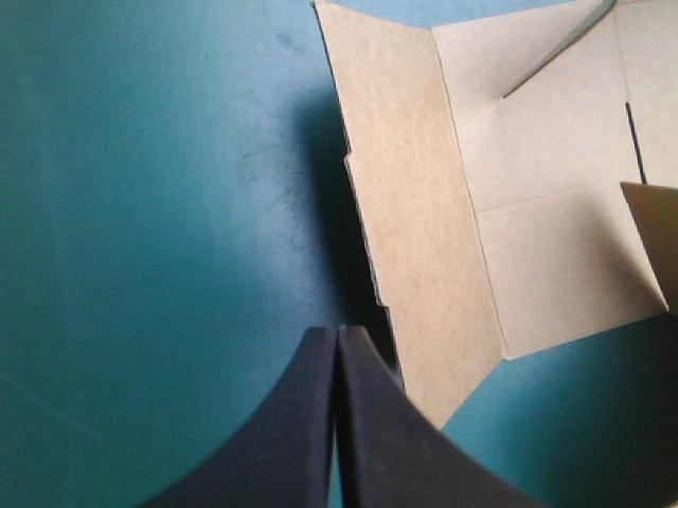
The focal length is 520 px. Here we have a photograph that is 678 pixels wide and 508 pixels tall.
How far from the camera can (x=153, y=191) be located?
9.56 inches

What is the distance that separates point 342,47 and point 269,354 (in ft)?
0.467

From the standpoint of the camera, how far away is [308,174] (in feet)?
0.840

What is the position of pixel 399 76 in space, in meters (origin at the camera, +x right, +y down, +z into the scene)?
(0.029, -0.067, 0.233)

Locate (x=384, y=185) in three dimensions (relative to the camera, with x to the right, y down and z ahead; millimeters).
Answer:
(20, -17, 207)

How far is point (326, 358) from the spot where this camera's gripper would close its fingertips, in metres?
0.022

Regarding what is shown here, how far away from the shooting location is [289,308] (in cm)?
25.2

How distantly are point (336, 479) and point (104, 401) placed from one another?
11.3cm

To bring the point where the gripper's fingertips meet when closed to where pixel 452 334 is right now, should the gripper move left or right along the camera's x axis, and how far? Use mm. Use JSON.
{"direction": "right", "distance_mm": 51}

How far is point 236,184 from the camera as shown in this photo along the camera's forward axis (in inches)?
9.82

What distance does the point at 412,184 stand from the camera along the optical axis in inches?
8.91

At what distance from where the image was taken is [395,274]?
0.204 m

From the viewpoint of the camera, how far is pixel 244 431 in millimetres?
76

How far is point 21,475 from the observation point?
0.748ft

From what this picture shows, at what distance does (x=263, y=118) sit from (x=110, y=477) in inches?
6.99

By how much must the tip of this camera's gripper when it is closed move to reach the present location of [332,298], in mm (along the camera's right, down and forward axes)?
(-3, 3, 136)

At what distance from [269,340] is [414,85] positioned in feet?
0.453

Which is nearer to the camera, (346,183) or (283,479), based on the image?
(283,479)

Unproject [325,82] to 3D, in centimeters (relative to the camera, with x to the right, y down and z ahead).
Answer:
(-0.4, -7.2, 26.0)

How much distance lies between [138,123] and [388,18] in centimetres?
13.4

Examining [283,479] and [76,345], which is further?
[76,345]

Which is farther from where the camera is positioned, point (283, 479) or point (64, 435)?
point (64, 435)

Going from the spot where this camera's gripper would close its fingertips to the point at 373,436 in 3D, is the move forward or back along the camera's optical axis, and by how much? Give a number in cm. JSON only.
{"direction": "back", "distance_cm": 4.5}

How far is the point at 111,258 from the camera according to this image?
0.781 feet

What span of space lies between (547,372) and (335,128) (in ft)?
0.548
